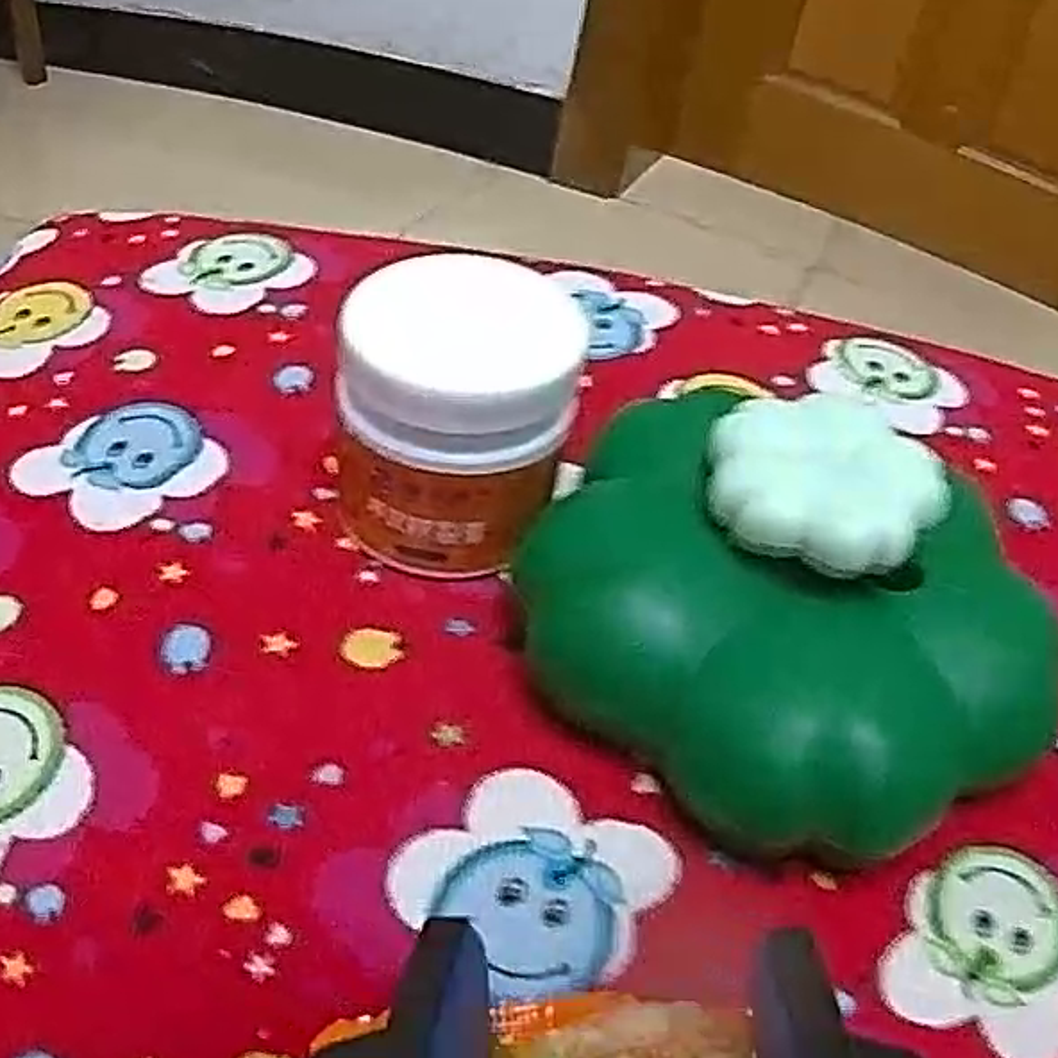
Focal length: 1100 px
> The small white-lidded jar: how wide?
Approximately 37 millimetres.
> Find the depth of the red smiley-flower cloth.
Approximately 145 millimetres.
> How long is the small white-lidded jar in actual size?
Approximately 55 millimetres.
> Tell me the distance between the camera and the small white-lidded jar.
Approximately 163 millimetres.
